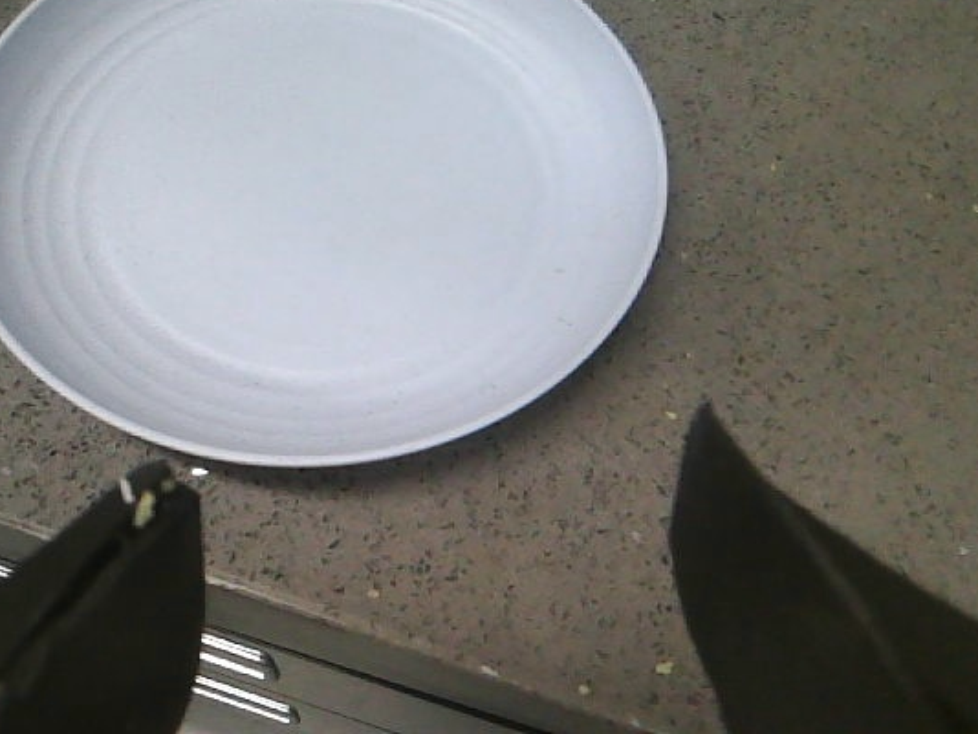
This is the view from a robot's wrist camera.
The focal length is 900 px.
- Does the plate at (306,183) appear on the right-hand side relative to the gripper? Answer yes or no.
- no
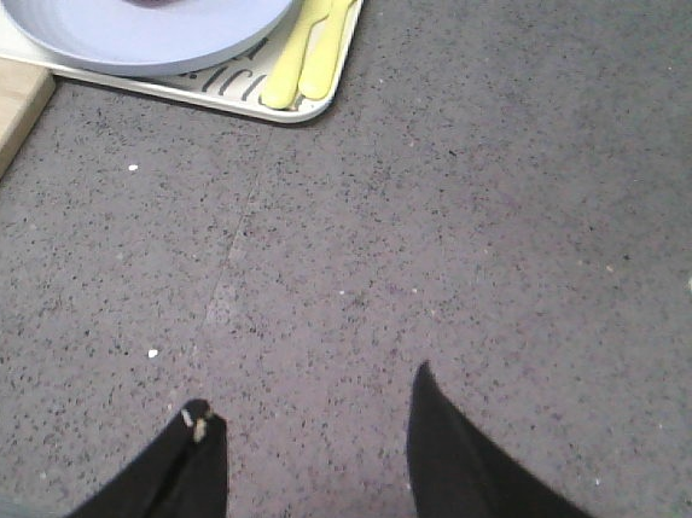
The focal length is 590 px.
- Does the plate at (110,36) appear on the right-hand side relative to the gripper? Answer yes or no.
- no
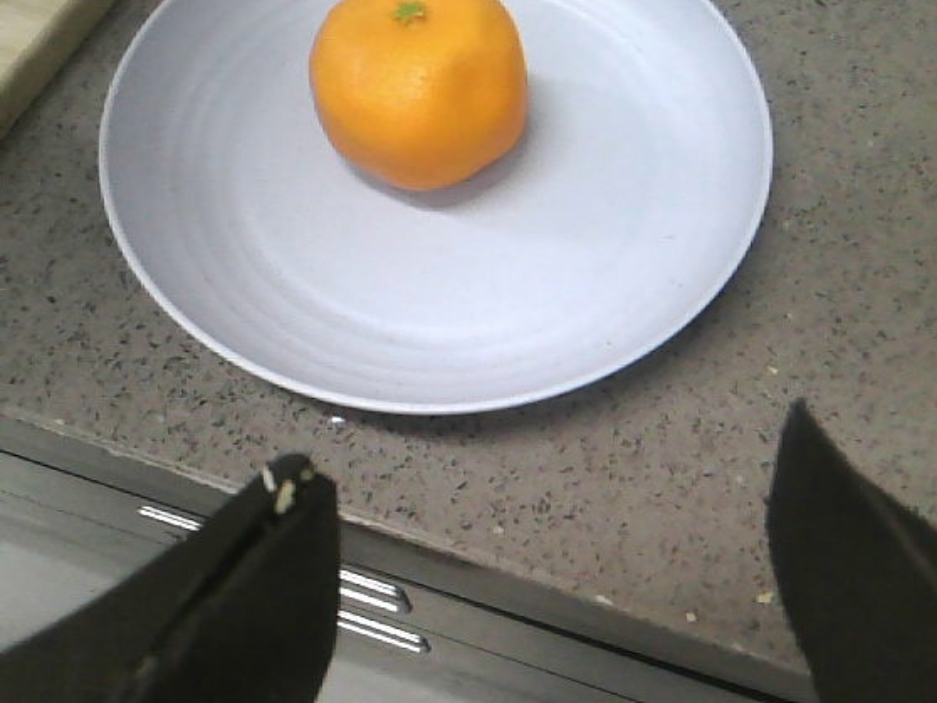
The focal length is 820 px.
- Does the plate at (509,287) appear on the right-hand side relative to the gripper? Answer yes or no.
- no
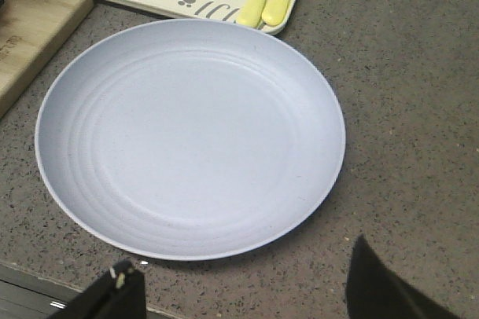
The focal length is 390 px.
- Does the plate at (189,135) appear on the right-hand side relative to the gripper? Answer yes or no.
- no
